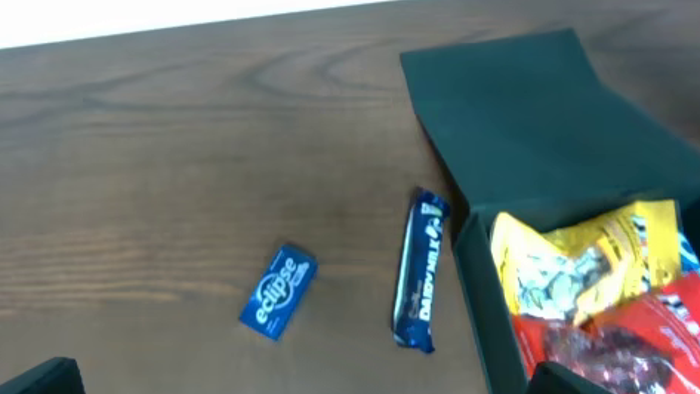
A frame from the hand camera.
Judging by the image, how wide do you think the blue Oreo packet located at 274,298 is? 38 millimetres.
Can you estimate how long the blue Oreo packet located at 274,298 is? 79 millimetres.
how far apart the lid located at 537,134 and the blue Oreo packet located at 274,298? 291 millimetres.
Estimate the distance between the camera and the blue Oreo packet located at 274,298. 419 millimetres.
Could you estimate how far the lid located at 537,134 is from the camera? 453 millimetres.
